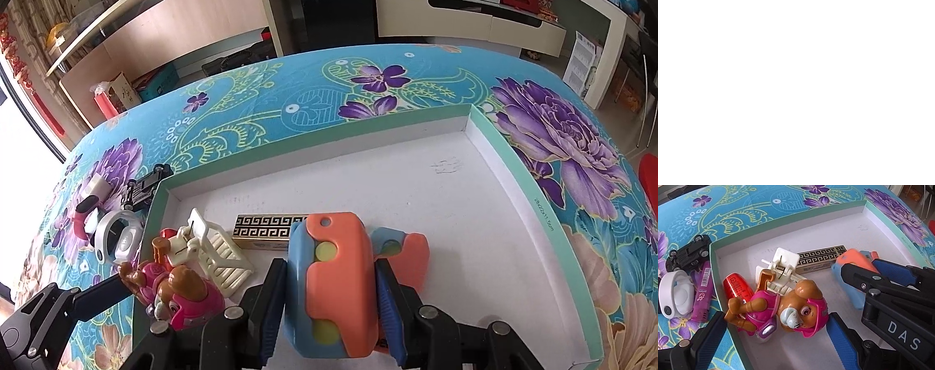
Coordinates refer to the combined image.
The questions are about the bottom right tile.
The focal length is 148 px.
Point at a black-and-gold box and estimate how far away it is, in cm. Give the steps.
Position in the image: (821, 258)
Edges: (819, 249), (822, 269)
Span in pixels = sqrt((822 - 819)^2 + (269 - 249)^2) = 20 px
Physical span: about 2.5 cm
Depth = focal length * physical span / span in pixels = 148 * 2.5 / 20 = 18.5 cm
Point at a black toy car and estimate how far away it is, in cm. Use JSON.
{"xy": [688, 254], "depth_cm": 16.7}
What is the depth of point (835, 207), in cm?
21.4
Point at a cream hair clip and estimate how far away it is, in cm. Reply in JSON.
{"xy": [780, 268], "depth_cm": 13.0}
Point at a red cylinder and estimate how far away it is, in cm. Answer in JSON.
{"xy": [736, 288], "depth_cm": 14.5}
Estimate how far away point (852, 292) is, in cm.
13.4
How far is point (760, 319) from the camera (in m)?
0.106
